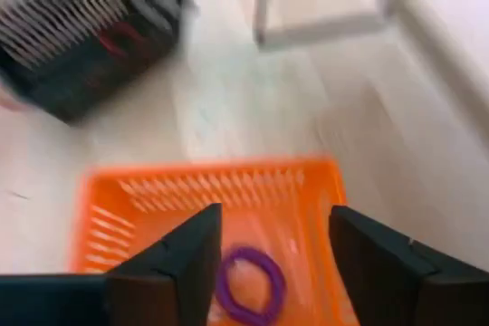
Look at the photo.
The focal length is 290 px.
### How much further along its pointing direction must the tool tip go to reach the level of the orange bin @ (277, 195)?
0.101 metres

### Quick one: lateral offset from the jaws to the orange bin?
0.013 metres to the right

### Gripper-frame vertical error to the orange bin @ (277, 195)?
0.043 metres down

